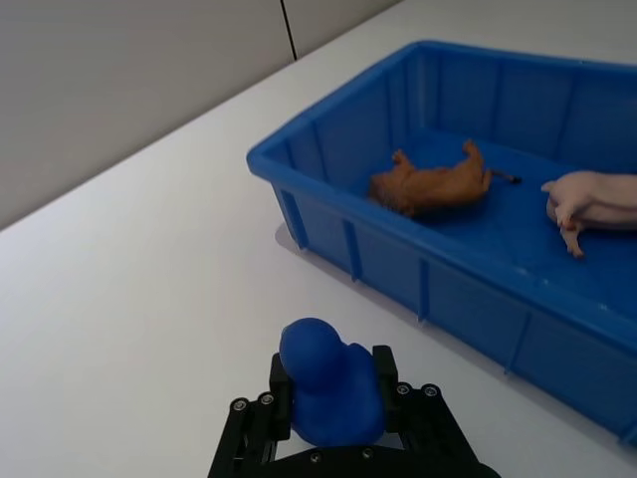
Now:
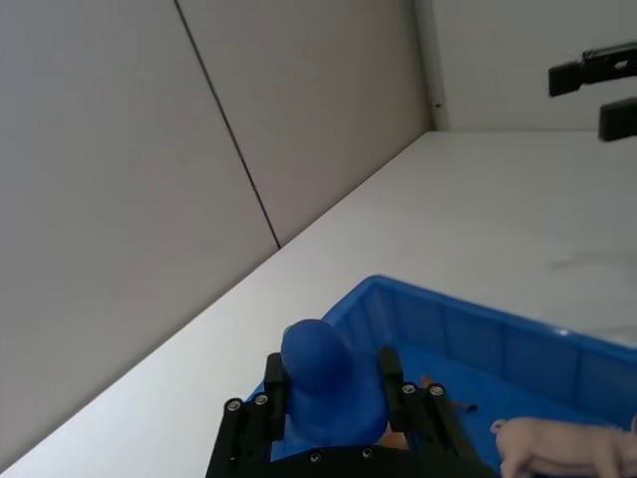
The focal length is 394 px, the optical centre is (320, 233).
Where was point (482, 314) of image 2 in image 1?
[554, 63]
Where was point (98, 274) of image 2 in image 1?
[91, 31]
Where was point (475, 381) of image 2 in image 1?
[519, 161]
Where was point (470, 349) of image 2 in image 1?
[522, 121]
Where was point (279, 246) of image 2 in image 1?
[295, 57]
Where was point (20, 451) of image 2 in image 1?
[16, 217]
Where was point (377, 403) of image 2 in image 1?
on the gripper
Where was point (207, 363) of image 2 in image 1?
[215, 151]
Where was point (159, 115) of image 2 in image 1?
out of view
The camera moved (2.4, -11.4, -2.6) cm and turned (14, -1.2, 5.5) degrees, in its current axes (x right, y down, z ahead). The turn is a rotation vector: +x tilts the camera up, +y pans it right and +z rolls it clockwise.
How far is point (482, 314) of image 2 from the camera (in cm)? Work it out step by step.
Match in image 1: (554, 63)
Lens distortion: small
With the camera's turn undone = (554, 63) rotated by (-14, 1.2, -5.5) degrees = (535, 147)
Parallax in y = 147 - 314 = -167 px
Pixels from centre = 147 - 233 = -86 px
Depth = (focal length * move down - pixels from centre * move ahead) / parallax = (394 * (-11.4) - (-86) * (-2.6)) / (-167) = (-4491.6 - 223.6) / (-167) = -4715.2 / (-167) = 28.2 cm
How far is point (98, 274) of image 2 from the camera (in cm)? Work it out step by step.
Match in image 1: (91, 31)
Lens distortion: small
With the camera's turn undone = (91, 31) rotated by (-14, 1.2, -5.5) degrees = (107, 162)
Parallax in y = 162 - 274 = -112 px
Pixels from centre = 162 - 233 = -71 px
Depth = (focal length * move down - pixels from centre * move ahead) / parallax = (394 * (-11.4) - (-71) * (-2.6)) / (-112) = (-4491.6 - 184.6) / (-112) = -4676.2 / (-112) = 41.8 cm
